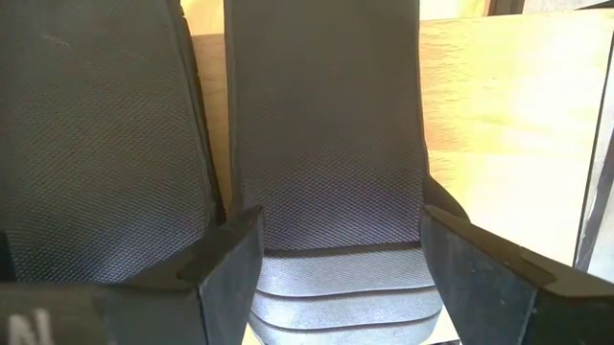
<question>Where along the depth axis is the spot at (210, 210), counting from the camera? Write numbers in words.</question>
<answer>one hundred twenty-one millimetres</answer>
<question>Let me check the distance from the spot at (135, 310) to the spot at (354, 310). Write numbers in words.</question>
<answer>ninety-nine millimetres</answer>
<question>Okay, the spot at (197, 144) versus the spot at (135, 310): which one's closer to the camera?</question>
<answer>the spot at (135, 310)</answer>
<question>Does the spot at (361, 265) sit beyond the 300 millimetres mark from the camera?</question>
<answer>no</answer>
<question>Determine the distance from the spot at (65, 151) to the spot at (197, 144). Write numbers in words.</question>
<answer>forty-five millimetres</answer>
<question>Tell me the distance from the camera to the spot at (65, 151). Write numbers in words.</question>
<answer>one hundred ten millimetres</answer>
